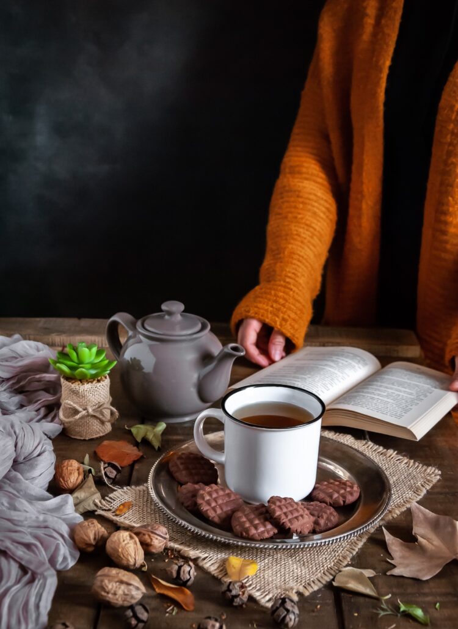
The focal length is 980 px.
What's the distance from my viewpoint to point x=21, y=277? Measure in millimeters.
1610
Say the depth of the silver metal tray. Measure in millimeters.
865
Distance between the sweater sleeve at x=296, y=224 and the gray ceramic teapot at x=171, y=363 please
Measure in millimeters.
401
Which object has the greater depth, the sweater sleeve at x=296, y=224 or the book page at x=319, y=371?
sweater sleeve
Estimate the distance between the camera and the gray ceramic teapot. Measure in millimeters.
934
Check whether point x=138, y=361 lies at a greater depth than the white enamel mug. Write 1 for yes and 0 for no.
1
Find the distance between the burlap placemat and the camera. Measure in millimeters.
748
Estimate the camera's range to point x=199, y=181. Measure in millimeters.
1544
